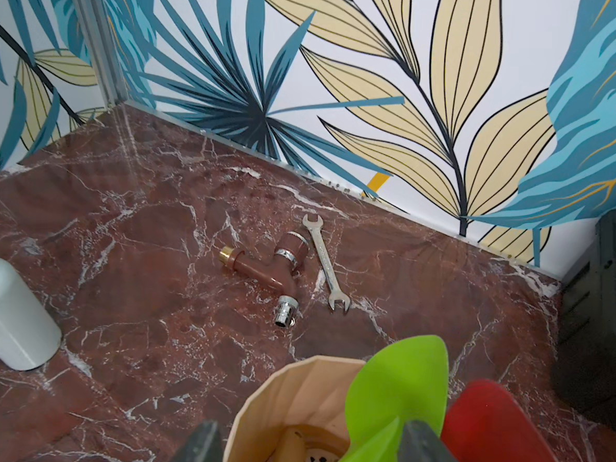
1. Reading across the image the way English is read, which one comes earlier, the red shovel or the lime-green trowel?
the lime-green trowel
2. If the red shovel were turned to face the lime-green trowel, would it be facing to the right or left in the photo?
left
